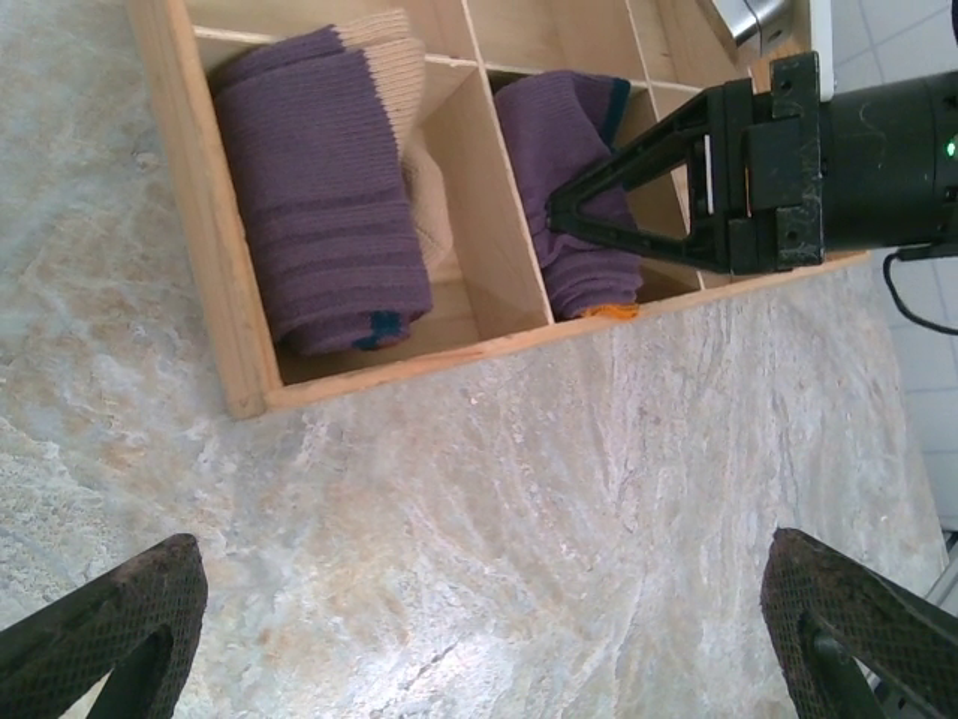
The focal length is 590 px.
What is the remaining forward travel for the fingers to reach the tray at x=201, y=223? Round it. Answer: 4 inches
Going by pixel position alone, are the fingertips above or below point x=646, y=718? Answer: above
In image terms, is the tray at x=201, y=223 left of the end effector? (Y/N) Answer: Y
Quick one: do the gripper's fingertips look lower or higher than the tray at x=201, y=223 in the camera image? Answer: lower
